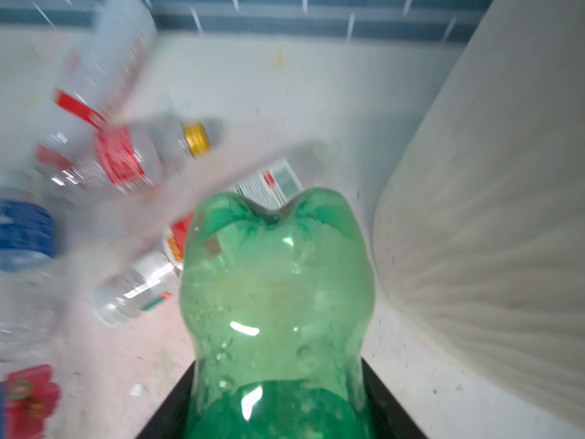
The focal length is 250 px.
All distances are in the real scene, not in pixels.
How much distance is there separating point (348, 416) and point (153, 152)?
10.00 inches

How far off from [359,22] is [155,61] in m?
0.277

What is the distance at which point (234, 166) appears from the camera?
0.924 ft

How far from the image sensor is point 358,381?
0.073 meters

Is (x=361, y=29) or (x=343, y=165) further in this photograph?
(x=361, y=29)

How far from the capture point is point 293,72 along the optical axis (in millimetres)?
325

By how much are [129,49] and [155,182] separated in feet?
0.526

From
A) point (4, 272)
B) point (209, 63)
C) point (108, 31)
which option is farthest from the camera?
point (209, 63)

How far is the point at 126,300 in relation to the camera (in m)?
0.195

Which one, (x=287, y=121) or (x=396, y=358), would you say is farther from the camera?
(x=287, y=121)

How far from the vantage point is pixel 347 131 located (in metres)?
0.298

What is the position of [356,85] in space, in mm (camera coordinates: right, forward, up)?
(78, 319, 155)

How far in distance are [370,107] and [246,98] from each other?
15.1 cm

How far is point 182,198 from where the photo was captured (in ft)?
0.880

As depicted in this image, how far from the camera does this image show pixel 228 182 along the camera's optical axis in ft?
0.902

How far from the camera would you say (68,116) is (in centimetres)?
25.3

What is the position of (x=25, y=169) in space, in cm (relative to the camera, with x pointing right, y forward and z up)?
(-32.9, 27.7, 5.8)
